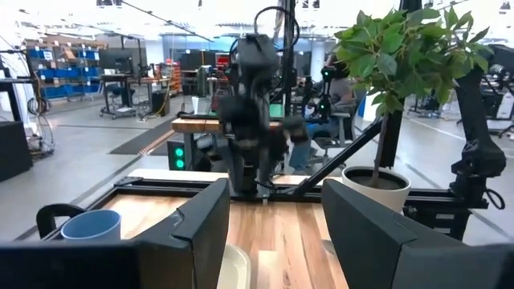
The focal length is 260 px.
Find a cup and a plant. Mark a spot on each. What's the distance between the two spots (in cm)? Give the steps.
Cup: pixel (91, 225), depth ≈ 42.9 cm
Plant: pixel (401, 56), depth ≈ 42.3 cm
Difference in the image plane ≈ 58.5 cm
Depth difference = 42.9 - 42.3 = 0.6 cm
Distance = √(difference in the image plane² + depth difference²) = √(58.5² + 0.6²) = 58.5 cm
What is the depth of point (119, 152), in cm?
343.8
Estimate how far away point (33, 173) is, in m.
2.803
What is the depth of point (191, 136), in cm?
183.4
